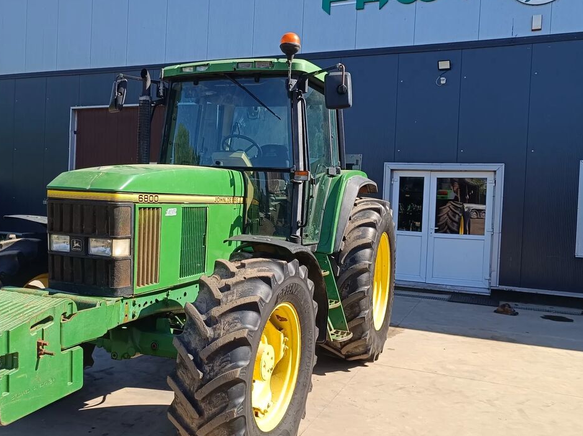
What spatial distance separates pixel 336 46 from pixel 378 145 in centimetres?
194

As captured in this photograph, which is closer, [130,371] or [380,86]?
[130,371]

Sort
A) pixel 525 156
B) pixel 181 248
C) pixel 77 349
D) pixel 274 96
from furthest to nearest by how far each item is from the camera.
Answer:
pixel 525 156 → pixel 274 96 → pixel 181 248 → pixel 77 349

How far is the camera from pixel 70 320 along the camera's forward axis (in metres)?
2.73

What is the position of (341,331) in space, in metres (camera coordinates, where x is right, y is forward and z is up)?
(0.41, 4.64, -0.94)

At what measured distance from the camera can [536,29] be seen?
8.53 metres

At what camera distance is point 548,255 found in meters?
8.55

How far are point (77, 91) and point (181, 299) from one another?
9.63m

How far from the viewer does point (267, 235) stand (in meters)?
4.13

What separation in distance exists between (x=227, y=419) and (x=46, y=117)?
440 inches

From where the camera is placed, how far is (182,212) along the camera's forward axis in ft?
11.3

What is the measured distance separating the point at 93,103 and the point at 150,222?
9.35m

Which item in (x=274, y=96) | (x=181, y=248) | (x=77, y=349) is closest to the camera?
(x=77, y=349)

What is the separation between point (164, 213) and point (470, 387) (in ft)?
10.2

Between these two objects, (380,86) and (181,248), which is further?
(380,86)

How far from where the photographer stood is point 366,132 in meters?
9.55

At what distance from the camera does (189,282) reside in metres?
3.63

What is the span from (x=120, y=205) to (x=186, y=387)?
104 centimetres

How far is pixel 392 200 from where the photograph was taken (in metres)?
9.45

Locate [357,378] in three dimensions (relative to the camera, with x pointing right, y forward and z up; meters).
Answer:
(0.57, 4.86, -1.40)

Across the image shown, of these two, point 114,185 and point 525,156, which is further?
point 525,156

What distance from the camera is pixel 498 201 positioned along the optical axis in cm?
875

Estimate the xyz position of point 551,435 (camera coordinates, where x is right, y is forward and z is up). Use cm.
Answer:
(177, 391, -149)
